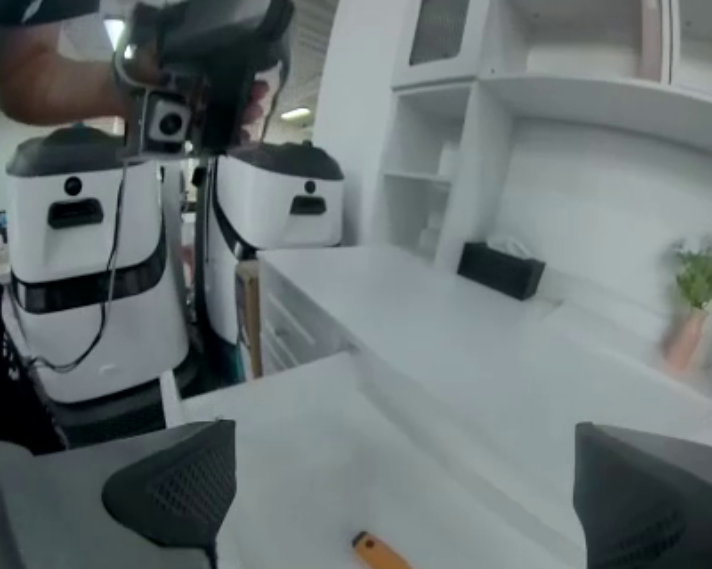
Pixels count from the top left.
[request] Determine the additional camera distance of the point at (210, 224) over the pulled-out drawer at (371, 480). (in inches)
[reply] The depth of the point at (210, 224) exceeds that of the pulled-out drawer at (371, 480) by 28.7 inches.
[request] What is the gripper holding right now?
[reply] The gripper doesn't appear to be holding anything.
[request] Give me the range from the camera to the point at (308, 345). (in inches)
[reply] The distance between the lens and the point at (308, 345) is 20.0 inches.
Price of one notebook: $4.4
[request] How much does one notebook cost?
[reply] One notebook costs $4.4.
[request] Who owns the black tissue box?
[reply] I can't tell who owns it from the photo.
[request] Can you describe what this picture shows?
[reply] A gripper's view of a white desk with shelves and an open drawer, with a black tissue box and a plant on the desk and large white machines to the left.
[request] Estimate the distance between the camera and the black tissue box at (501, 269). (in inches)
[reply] The z-distance from the camera to the black tissue box at (501, 269) is 24.4 inches.
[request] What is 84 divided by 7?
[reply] It is 12.
